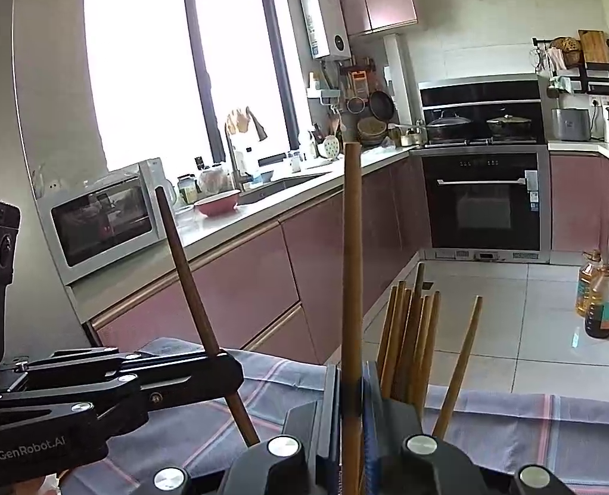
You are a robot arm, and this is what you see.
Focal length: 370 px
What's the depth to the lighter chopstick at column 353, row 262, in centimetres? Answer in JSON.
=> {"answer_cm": 11}
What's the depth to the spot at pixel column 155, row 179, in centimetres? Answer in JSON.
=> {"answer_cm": 104}
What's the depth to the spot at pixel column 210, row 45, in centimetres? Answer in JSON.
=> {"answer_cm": 183}
